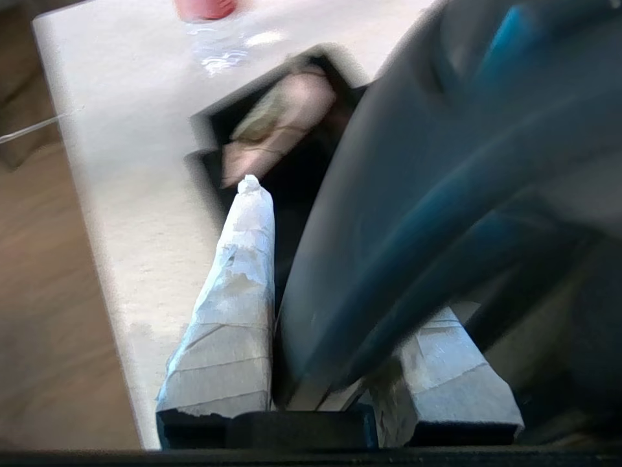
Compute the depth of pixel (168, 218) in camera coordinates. Looks like 36.2 cm.
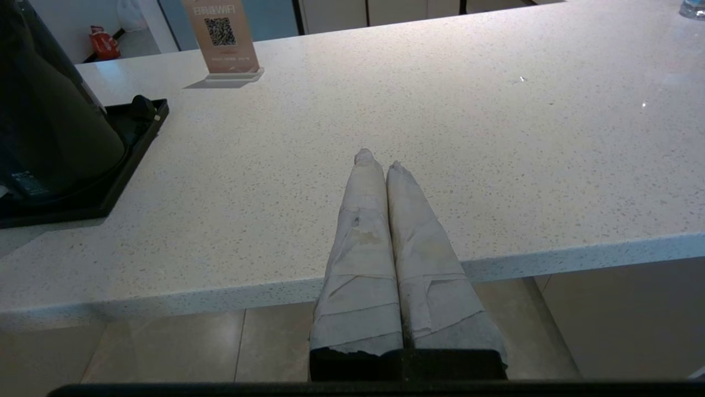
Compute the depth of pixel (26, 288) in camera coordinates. Looks like 32.8 cm.
